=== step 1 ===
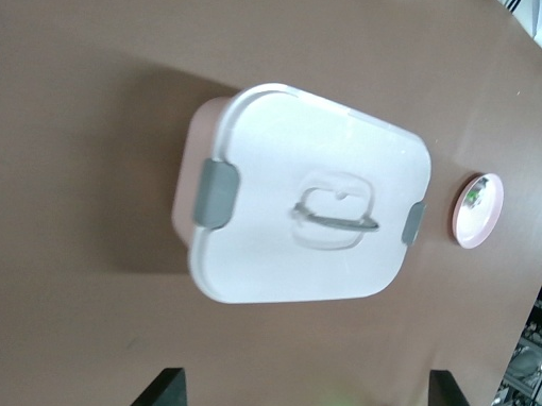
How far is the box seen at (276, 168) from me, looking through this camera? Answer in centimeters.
42.7
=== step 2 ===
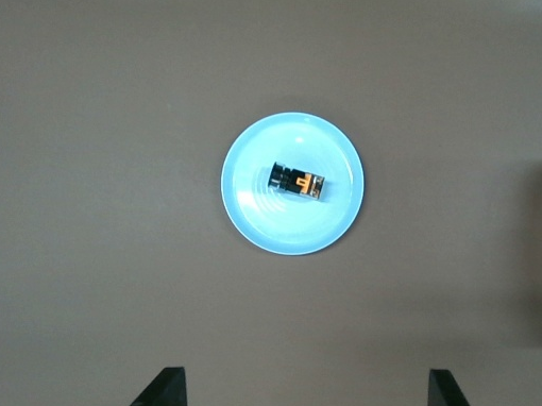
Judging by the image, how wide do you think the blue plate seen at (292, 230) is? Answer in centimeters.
18.8
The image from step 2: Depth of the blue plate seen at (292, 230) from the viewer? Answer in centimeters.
55.0
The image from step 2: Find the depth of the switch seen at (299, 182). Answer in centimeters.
51.8
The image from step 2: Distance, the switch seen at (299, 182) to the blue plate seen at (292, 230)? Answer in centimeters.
7.0
